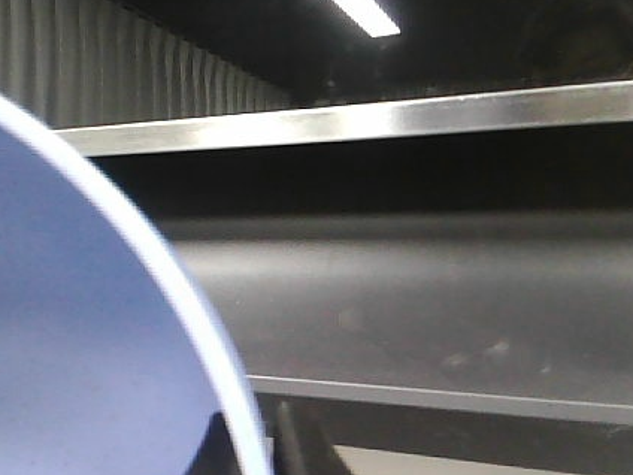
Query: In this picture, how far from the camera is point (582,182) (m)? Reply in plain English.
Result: Point (582,182) sits 0.325m from the camera.
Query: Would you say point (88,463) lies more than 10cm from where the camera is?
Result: Yes.
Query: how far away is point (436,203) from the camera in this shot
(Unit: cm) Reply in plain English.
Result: Point (436,203) lies at roughly 34.6cm from the camera.
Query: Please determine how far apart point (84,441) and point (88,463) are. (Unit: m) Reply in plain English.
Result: The direct distance between point (84,441) and point (88,463) works out to 0.005m.
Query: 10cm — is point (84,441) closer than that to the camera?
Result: No.
